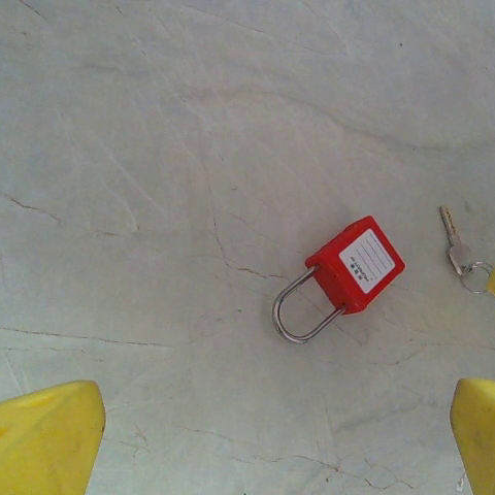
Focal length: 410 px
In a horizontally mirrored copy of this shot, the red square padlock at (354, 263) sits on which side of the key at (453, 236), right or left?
right
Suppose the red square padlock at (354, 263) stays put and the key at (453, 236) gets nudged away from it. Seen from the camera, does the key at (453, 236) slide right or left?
right
